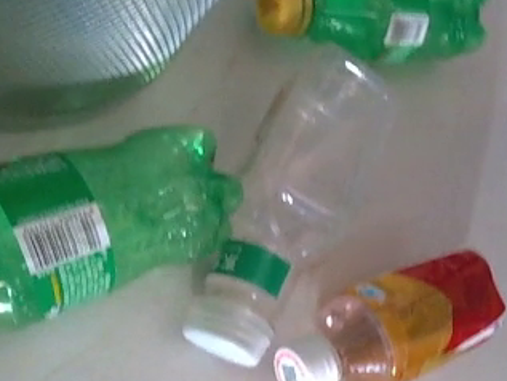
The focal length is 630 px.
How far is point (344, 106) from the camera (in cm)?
32.2
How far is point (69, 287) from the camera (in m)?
0.232
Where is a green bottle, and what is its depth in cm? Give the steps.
Position in the image: (23, 239)
Opposite edges: (1, 165), (42, 319)
Size in pixels = √((42 - 1)² + (319 - 165)²) = 159 px
Actual size ≈ 5.7 cm
Distance = focal length × actual size / size in pixels = 630 × 5.7 / 159 = 22.6 cm
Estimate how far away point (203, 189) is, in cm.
27.3
